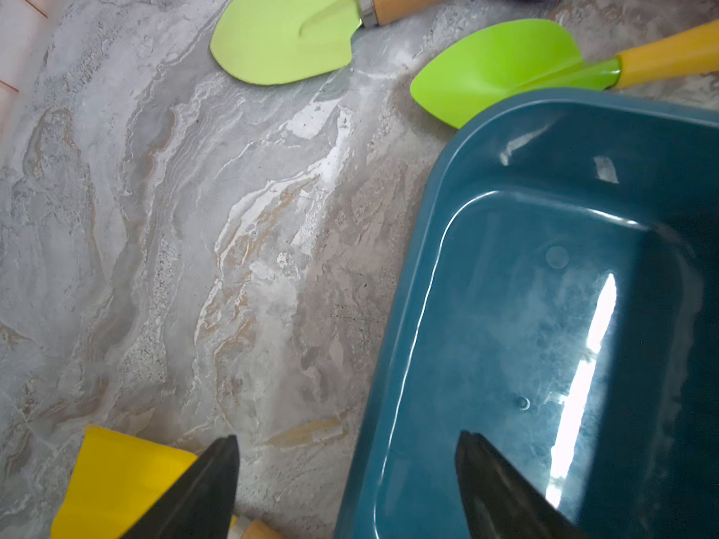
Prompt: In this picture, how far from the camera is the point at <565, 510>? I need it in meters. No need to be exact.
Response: 0.16 m

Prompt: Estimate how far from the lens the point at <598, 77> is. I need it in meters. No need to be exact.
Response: 0.18 m

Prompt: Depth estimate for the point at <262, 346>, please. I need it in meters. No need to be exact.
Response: 0.19 m

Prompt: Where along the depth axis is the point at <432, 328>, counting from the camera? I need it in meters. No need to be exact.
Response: 0.17 m

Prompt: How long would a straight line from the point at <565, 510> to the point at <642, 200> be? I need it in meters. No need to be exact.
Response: 0.16 m

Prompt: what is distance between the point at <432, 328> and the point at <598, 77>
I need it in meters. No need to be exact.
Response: 0.16 m

